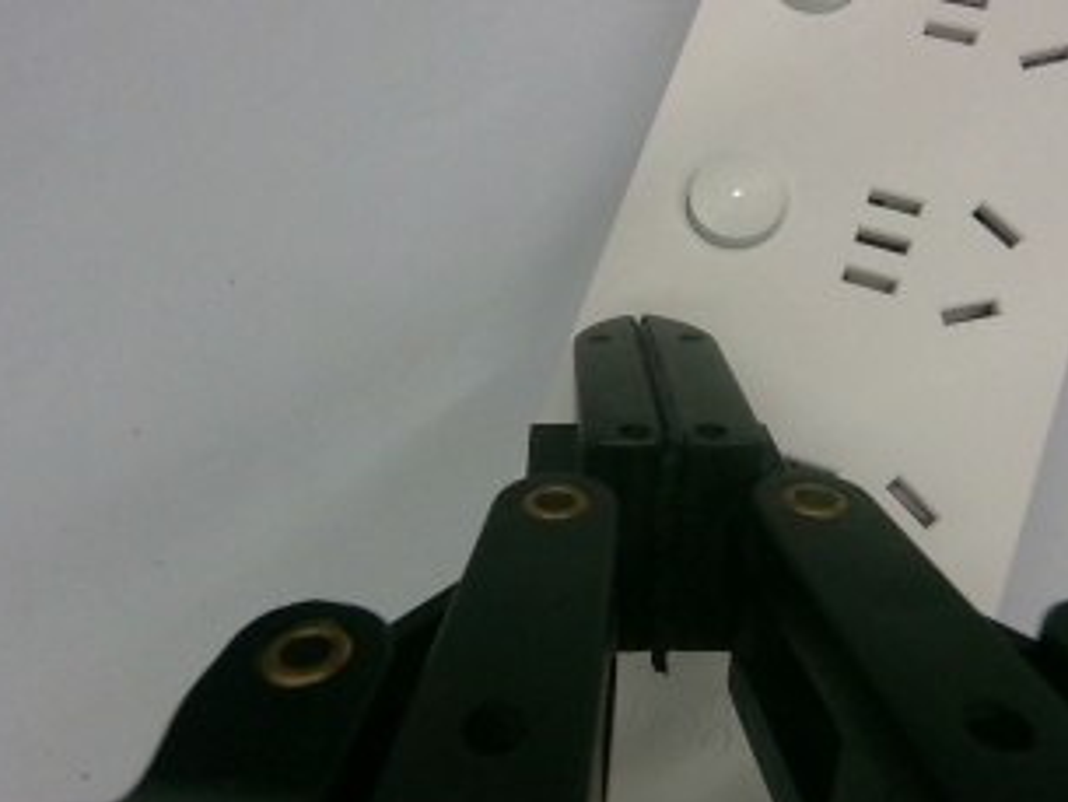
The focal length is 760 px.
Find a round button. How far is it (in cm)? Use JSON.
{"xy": [737, 201], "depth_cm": 12.0}
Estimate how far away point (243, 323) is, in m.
0.166
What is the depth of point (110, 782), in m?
0.147
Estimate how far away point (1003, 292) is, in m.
0.111
